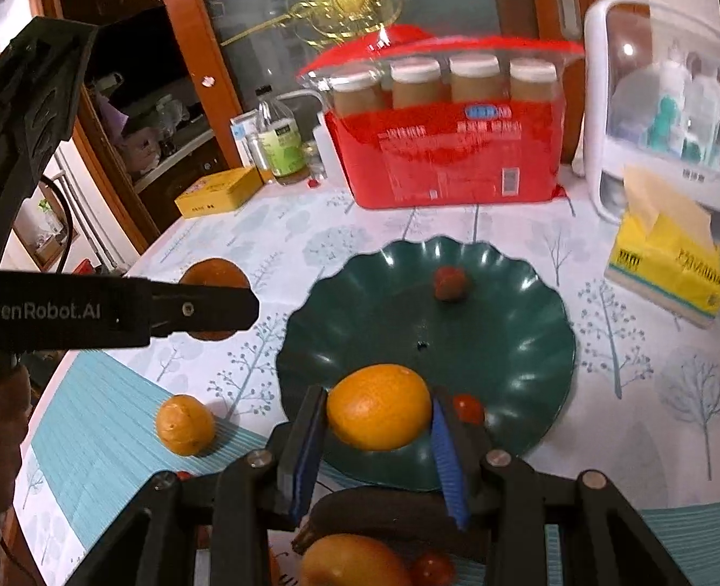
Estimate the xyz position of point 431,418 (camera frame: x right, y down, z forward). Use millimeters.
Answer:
(24, 43, 106)

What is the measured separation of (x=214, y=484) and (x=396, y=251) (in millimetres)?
290

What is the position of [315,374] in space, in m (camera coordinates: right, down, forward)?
(-0.037, 0.066, 0.265)

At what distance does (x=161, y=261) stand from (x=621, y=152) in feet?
2.327

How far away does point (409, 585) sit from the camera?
0.390ft

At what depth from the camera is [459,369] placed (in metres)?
0.241

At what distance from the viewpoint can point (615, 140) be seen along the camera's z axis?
0.244 m

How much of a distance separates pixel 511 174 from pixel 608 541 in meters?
0.393

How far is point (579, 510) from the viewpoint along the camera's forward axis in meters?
0.052

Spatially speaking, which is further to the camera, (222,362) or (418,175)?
(418,175)

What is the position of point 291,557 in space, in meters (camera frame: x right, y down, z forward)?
(-0.051, 0.181, 0.170)

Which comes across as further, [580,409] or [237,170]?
[237,170]

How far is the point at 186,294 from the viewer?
10.8cm

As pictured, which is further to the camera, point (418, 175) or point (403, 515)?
point (418, 175)

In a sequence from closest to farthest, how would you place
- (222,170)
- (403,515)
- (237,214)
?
1. (403,515)
2. (237,214)
3. (222,170)

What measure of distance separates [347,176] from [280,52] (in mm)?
353

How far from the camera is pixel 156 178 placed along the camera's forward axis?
1203 millimetres

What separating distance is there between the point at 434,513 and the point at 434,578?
4.2cm

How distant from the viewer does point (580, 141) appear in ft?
1.390

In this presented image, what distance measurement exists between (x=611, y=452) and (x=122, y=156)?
164.8 cm

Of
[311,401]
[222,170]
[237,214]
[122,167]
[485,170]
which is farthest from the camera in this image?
[222,170]

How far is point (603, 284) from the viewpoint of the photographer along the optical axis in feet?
0.866

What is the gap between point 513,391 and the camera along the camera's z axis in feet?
0.699
